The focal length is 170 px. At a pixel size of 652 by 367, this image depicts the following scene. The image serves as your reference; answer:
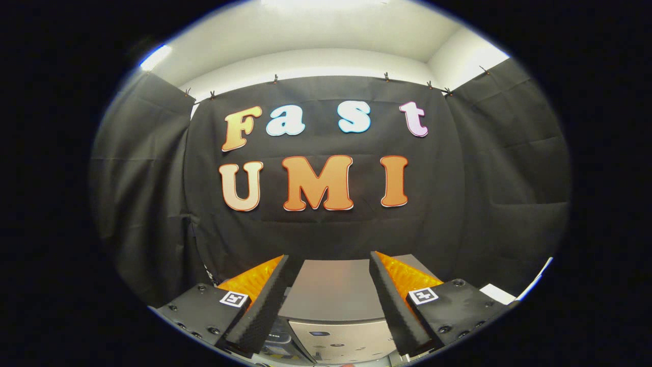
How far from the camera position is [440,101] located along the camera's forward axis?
93.1 centimetres

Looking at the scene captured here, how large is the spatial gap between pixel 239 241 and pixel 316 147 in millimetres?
816

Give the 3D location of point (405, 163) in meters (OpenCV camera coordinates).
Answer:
(0.444, -0.183, 0.913)

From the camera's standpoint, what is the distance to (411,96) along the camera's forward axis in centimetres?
95.5

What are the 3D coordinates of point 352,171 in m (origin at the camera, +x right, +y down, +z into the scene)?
(0.120, -0.118, 0.909)

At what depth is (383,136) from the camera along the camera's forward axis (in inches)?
36.26

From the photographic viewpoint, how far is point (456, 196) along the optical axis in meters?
0.90

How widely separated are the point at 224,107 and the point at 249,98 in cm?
23.1

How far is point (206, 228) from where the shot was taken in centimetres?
89.4

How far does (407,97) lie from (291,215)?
123.0 centimetres

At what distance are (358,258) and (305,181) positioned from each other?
23.00 inches

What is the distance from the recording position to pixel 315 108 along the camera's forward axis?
964 millimetres

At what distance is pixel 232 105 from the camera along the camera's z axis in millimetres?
977

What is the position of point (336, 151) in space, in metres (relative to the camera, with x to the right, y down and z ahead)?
(0.034, -0.253, 0.919)

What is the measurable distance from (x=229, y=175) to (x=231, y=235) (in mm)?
439

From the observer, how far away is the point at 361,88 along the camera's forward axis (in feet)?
3.18

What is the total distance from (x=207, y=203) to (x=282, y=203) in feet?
1.89

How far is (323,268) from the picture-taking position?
497mm
